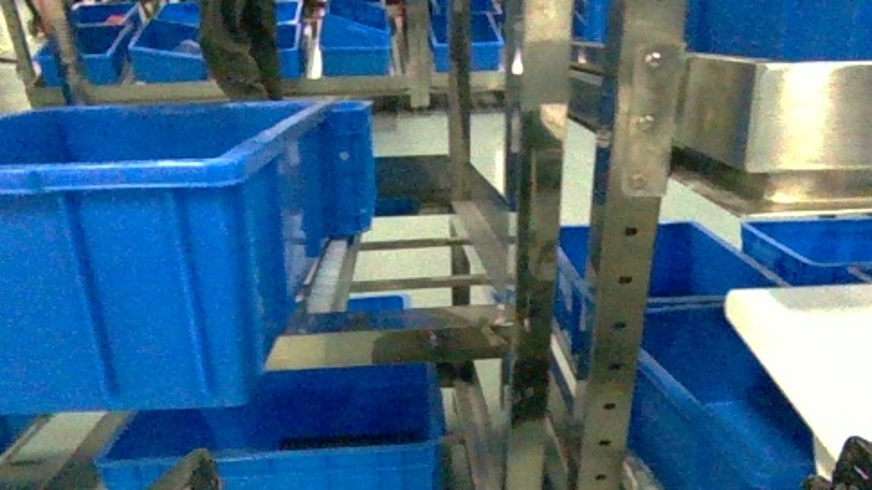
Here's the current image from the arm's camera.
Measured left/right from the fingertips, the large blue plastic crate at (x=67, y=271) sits 0.254 m left.
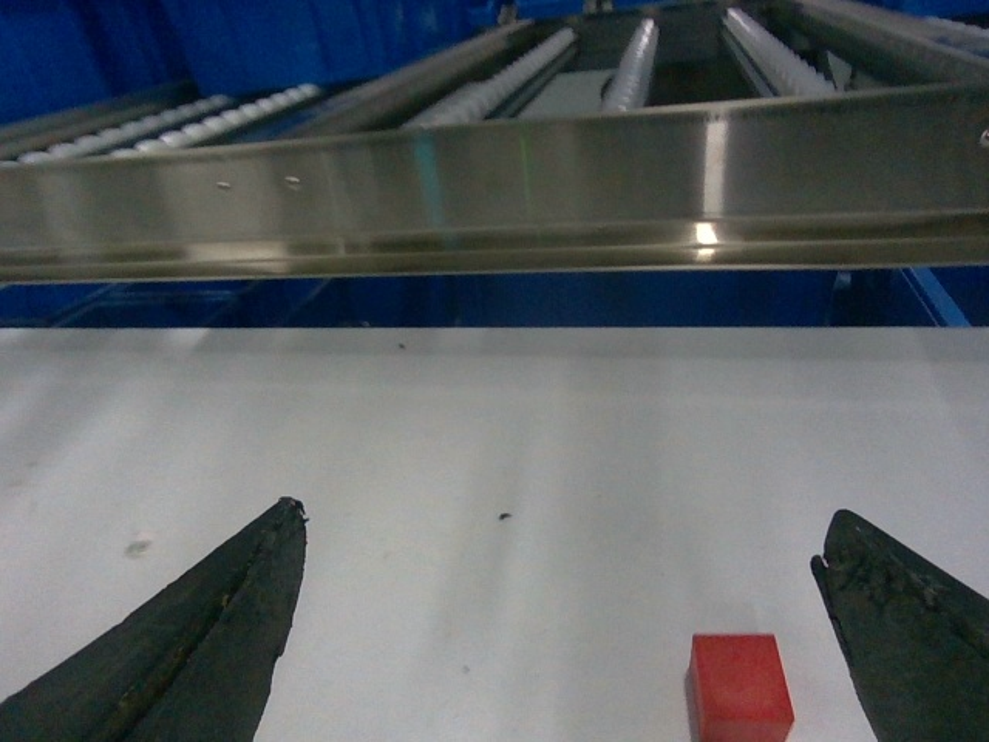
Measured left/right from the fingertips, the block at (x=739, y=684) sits 0.081 m right.
